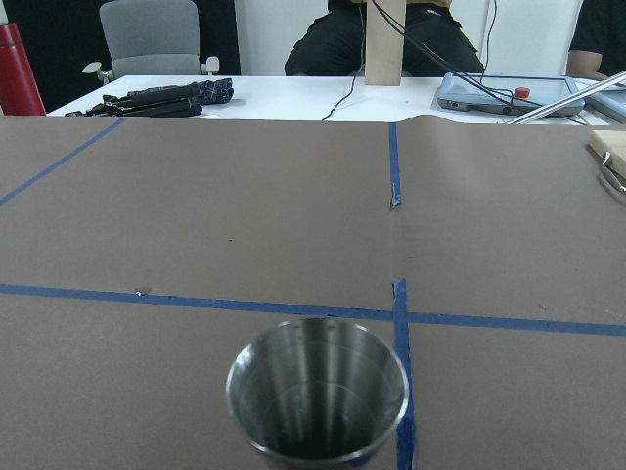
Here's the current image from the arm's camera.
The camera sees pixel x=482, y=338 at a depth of 29.2 cm.
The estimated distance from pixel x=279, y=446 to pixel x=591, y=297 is 27.2 cm.
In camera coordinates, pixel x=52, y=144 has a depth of 61.0 cm.
